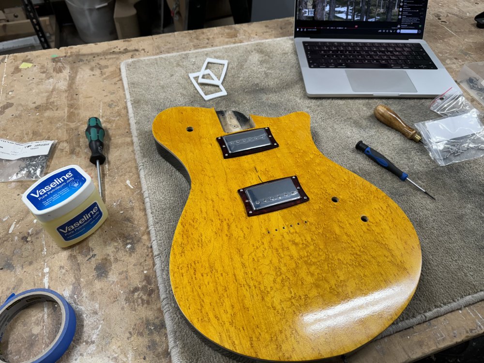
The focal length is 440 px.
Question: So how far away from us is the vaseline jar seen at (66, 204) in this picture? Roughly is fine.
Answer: 54 centimetres

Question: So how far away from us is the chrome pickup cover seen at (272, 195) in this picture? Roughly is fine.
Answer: 59 centimetres

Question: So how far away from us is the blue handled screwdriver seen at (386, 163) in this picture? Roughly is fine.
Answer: 68 centimetres

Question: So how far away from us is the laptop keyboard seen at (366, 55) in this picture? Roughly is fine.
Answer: 84 centimetres

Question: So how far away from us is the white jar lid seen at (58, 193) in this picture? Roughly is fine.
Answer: 55 centimetres

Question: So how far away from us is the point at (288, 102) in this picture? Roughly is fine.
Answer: 80 centimetres

